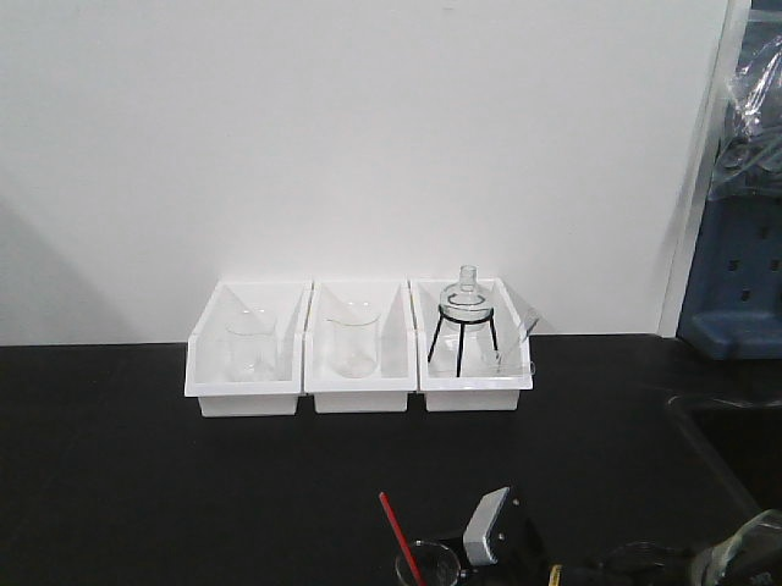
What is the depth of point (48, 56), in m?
0.840
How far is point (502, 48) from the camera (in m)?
0.862
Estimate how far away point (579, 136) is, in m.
0.927
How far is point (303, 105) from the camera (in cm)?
88.4
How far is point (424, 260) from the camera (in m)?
0.994
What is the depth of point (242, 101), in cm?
88.1
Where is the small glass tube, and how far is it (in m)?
(523, 336), 0.836 m
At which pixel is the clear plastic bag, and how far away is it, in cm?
(749, 164), 85.0 cm
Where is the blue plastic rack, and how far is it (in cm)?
(731, 310), 101.3 cm
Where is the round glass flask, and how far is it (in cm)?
(468, 299), 89.2 cm
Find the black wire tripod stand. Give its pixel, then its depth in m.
(461, 333), 1.019 m
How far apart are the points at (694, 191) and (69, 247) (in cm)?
99.6
